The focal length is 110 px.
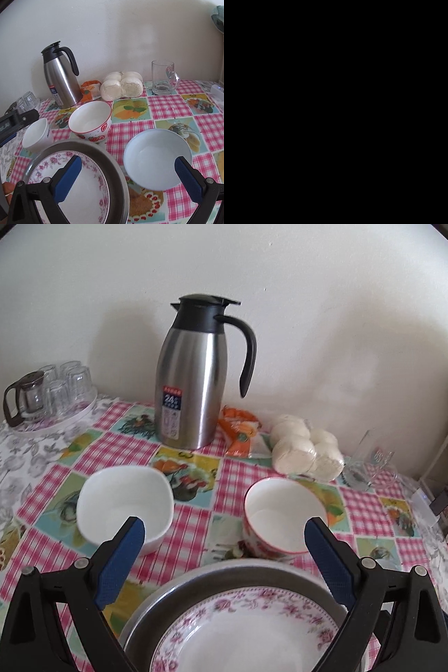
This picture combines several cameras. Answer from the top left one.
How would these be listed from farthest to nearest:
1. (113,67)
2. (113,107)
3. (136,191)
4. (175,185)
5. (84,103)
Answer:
(113,67) → (84,103) → (113,107) → (136,191) → (175,185)

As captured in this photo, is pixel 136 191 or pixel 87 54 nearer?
pixel 136 191

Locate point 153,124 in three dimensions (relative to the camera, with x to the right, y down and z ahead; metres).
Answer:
(0.108, 0.030, 0.275)

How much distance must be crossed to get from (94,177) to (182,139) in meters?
0.168

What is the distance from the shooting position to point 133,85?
35.4cm

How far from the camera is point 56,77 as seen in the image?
14.88 inches

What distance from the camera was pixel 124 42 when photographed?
42.2 centimetres

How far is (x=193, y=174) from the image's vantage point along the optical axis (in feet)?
0.193

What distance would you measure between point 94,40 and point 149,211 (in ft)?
1.946

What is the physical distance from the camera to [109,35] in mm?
408

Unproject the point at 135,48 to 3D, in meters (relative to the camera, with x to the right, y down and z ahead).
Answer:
(0.096, -0.284, 0.434)

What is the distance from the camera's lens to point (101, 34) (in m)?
0.406

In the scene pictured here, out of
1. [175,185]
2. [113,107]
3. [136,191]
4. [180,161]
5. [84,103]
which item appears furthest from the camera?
[84,103]

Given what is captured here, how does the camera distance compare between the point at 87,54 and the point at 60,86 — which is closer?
the point at 60,86

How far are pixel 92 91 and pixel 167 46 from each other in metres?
0.383

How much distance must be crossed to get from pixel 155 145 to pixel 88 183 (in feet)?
0.475

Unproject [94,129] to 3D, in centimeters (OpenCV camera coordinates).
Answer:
(-3.6, 3.6, 22.5)

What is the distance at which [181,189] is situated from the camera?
134 millimetres

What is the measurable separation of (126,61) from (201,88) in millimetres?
351

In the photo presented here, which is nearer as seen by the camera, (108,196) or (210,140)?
(108,196)

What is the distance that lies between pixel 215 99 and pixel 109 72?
1.596 feet

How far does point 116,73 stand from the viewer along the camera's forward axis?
419mm

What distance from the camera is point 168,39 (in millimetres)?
376
